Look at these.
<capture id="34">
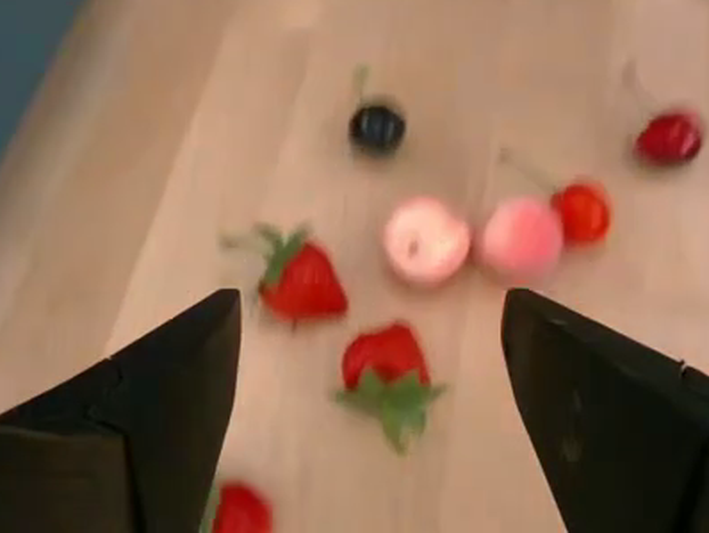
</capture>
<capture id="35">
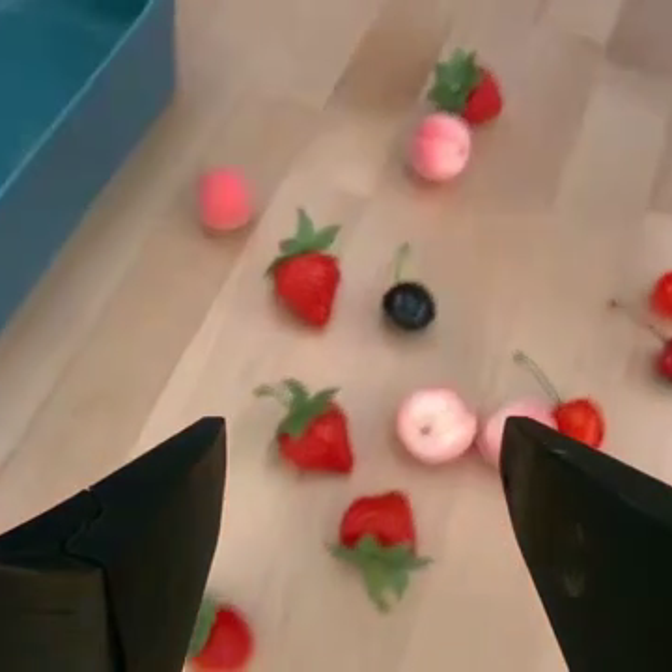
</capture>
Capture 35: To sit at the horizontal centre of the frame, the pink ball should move left.
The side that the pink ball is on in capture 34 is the right.
